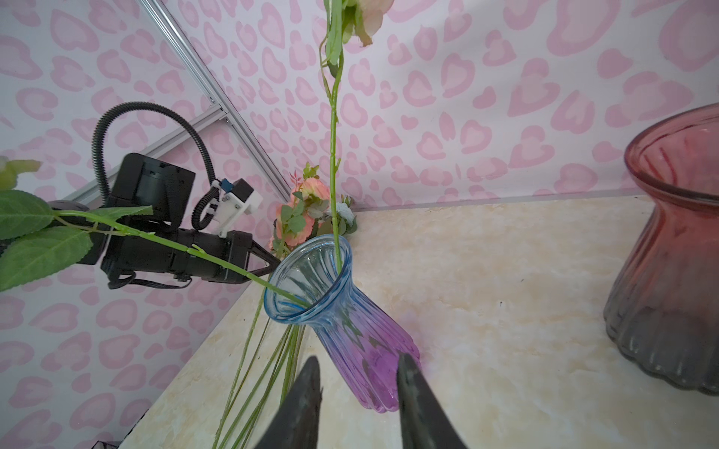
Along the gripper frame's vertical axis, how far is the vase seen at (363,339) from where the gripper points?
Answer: 5.3 inches down
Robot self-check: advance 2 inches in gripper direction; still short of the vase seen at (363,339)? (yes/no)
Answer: yes
